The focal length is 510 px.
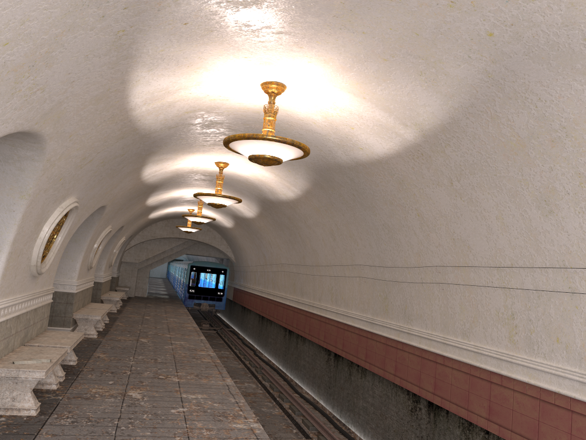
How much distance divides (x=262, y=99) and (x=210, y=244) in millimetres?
18755

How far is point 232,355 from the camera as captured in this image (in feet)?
58.4

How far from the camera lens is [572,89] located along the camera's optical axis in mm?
3801

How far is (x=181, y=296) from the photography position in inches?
1118

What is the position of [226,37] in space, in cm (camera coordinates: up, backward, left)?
(164, -457, 60)

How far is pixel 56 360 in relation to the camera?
6396 mm

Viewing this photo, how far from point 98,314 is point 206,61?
8387mm

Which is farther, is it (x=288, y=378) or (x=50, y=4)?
(x=288, y=378)

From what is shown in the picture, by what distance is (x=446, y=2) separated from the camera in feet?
12.2

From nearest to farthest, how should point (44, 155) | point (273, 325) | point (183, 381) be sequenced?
1. point (44, 155)
2. point (183, 381)
3. point (273, 325)

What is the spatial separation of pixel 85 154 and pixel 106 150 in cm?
57

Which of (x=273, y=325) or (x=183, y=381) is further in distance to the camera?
(x=273, y=325)

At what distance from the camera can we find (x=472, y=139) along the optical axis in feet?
16.8

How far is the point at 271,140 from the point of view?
539cm

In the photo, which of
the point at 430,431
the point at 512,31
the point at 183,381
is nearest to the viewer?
the point at 512,31

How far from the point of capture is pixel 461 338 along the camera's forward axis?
21.6 ft

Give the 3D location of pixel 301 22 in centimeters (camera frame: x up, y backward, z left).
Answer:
(170, -437, -8)

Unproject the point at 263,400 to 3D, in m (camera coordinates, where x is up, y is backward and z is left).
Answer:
(-4.26, -12.01, 0.70)

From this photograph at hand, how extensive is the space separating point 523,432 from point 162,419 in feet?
13.2

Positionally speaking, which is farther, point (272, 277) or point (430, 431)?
point (272, 277)

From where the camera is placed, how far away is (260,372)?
1440 cm

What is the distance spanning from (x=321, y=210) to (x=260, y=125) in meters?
3.17

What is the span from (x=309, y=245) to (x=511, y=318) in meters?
7.03
